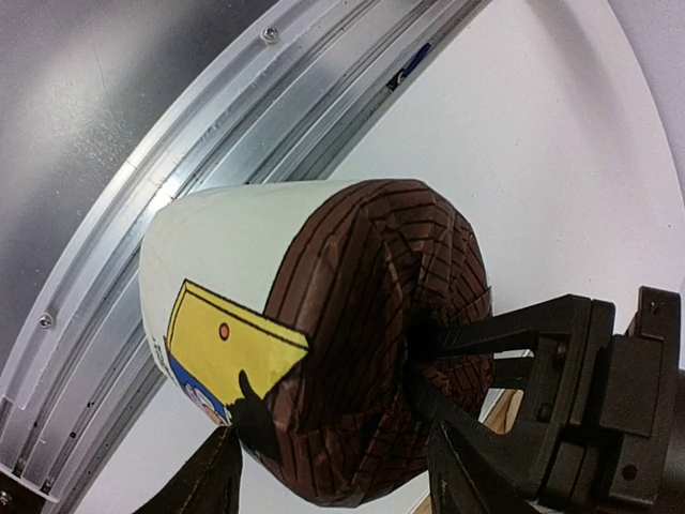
- which nearer the surface at x=322, y=278 vs the rail near x=162, y=193: The surface at x=322, y=278
- range to the surface at x=314, y=282: 3.2 inches
- the surface at x=349, y=298 depth from viewpoint: 3.3 inches
- closest between the surface at x=24, y=366 and the surface at x=528, y=395: The surface at x=528, y=395
- range the rail near x=162, y=193 to the surface at x=314, y=282: 6.8 inches
- 3D distance between the surface at x=322, y=278 and the surface at x=528, y=395: 2.9 inches
- range the surface at x=24, y=366 to the surface at x=349, y=298: 10.4 inches
- distance from camera to the surface at x=338, y=450: 3.3 inches
